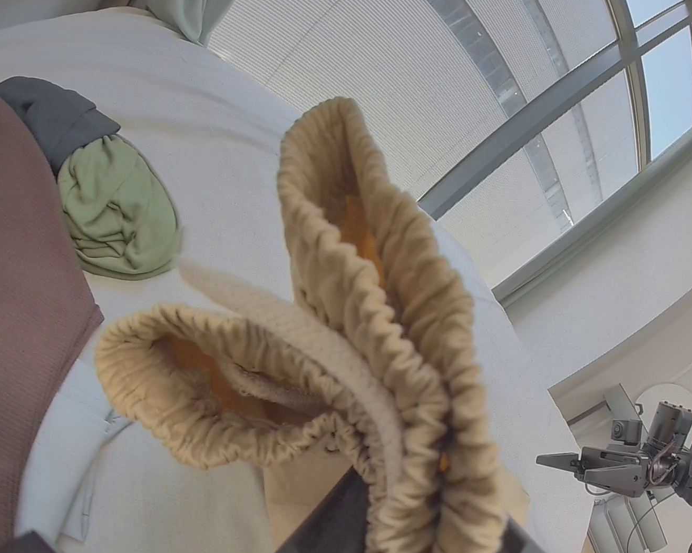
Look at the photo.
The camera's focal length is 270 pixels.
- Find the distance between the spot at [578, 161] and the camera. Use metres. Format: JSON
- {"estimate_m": 1.34}
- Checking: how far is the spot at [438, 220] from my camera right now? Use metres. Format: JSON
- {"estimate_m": 1.53}
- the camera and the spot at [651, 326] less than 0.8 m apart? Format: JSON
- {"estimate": false}
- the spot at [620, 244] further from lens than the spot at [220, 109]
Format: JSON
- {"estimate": true}
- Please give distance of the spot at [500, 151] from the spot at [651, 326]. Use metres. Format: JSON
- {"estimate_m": 1.64}
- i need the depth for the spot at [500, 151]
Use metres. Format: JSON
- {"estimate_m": 1.20}
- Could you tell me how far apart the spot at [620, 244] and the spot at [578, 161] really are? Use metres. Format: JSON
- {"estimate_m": 0.68}
